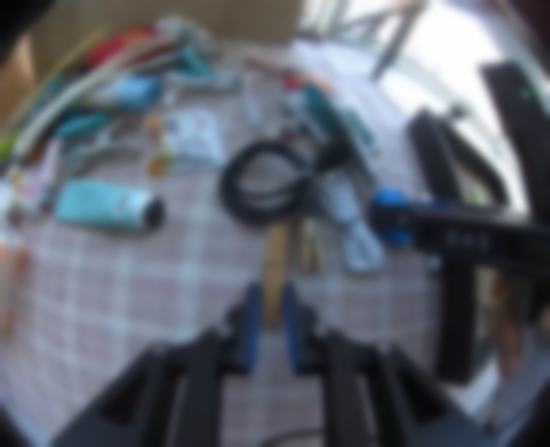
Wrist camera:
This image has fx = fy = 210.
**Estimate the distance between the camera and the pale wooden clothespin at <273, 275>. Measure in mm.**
Around 119 mm.

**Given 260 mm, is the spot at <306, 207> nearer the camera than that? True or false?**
True.

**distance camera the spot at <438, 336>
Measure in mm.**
Around 144 mm.

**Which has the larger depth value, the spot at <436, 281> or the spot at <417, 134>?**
The spot at <417, 134>.

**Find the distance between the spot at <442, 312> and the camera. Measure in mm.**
Around 152 mm.

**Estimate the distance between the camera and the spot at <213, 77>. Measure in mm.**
Around 153 mm.

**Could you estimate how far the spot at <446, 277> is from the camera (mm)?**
Around 156 mm.

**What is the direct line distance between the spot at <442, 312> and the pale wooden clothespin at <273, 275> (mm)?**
Around 185 mm.

